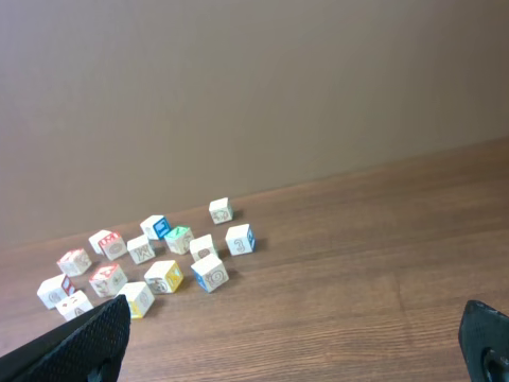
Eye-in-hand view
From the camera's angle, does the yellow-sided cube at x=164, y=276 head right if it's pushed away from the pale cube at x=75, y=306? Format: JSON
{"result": "yes"}

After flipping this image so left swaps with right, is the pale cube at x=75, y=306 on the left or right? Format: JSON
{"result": "right"}

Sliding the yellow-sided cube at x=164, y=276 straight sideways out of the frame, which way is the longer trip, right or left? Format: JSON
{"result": "right"}

